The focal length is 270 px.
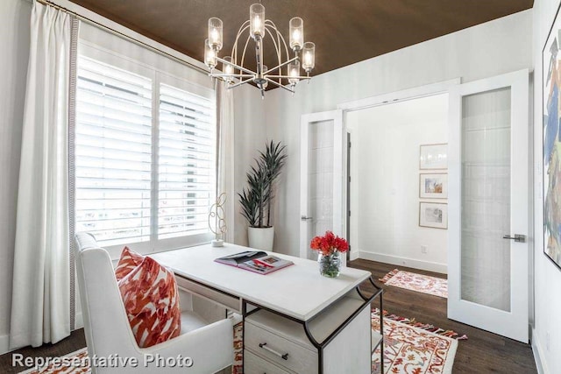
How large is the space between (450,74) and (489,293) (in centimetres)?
220

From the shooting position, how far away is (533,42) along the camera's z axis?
7.84 feet

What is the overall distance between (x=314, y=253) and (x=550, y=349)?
8.08ft

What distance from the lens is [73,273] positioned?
238 centimetres

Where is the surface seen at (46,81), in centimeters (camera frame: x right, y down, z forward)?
(-190, -85, 222)

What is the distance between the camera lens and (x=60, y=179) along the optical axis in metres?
2.30

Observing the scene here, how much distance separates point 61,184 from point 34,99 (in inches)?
27.4

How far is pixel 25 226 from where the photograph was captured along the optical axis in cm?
214

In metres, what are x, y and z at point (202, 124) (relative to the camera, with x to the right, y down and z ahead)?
(-1.00, -0.80, 3.55)

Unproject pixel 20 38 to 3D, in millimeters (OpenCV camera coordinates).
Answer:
(-2092, -1193, 2213)

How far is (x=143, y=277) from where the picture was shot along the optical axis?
1.24m

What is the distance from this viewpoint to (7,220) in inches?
84.8

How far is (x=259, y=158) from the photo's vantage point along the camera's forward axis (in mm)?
4340

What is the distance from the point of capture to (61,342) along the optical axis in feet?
7.50

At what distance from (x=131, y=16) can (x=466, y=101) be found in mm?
3418

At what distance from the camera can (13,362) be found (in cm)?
202

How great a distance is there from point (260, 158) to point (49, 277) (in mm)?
2883

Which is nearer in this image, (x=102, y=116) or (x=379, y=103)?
(x=102, y=116)

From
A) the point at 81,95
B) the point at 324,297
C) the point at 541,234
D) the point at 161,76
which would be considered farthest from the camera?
the point at 161,76

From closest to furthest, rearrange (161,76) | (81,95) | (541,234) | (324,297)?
1. (324,297)
2. (541,234)
3. (81,95)
4. (161,76)

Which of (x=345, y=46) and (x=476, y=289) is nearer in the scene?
(x=476, y=289)

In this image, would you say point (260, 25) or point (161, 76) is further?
point (161, 76)

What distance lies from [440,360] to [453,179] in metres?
1.63
